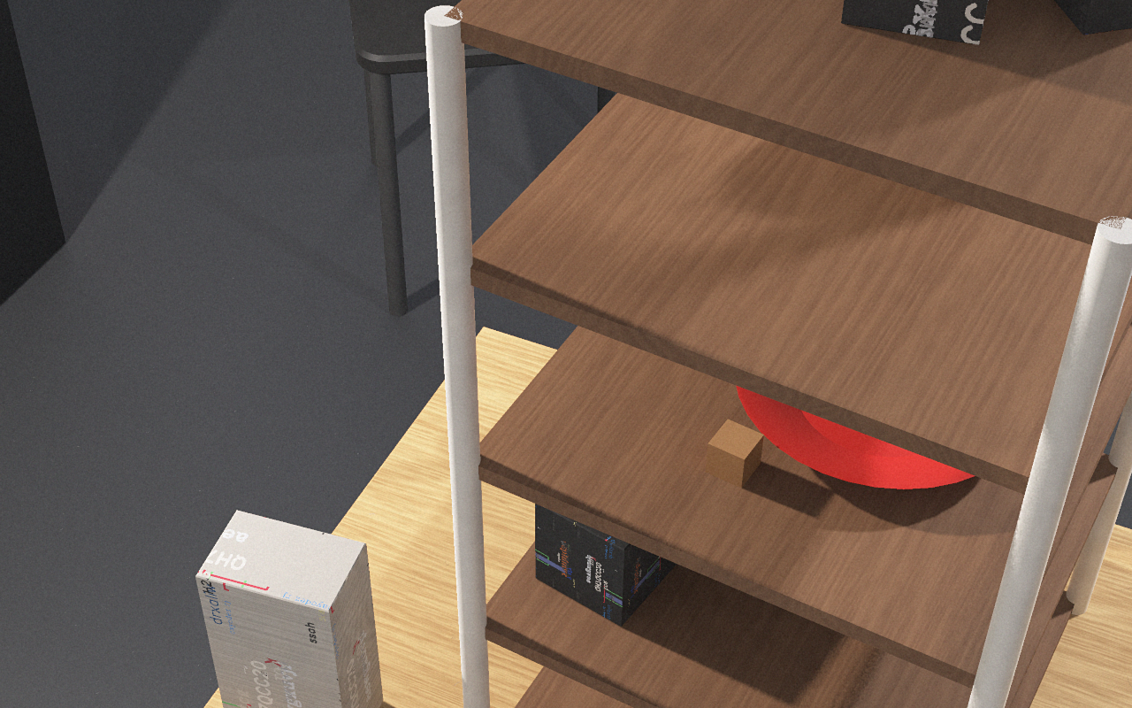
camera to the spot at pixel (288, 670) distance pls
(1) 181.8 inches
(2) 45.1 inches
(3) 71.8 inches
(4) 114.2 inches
(2) 45.1 inches
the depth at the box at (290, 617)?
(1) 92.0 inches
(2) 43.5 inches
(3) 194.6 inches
(2) 43.5 inches
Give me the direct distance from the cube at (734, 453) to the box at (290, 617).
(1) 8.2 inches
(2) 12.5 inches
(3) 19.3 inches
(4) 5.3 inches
(2) 12.5 inches
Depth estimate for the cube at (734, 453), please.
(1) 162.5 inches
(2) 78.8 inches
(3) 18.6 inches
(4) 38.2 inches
(4) 38.2 inches
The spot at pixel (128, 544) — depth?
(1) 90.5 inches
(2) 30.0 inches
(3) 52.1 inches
(1) 90.5 inches
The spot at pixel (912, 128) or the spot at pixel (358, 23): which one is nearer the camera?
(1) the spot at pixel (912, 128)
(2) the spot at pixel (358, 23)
(1) the spot at pixel (912, 128)
